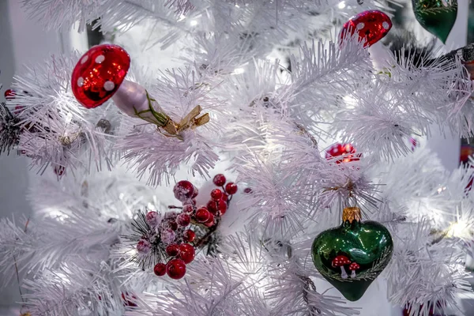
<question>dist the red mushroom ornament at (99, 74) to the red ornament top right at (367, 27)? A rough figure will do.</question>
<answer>278 mm</answer>
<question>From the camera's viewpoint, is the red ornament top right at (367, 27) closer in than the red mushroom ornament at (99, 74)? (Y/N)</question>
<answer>N</answer>
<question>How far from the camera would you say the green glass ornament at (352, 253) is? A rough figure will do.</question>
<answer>548 mm</answer>
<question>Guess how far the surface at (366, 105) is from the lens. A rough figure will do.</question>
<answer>628 mm</answer>
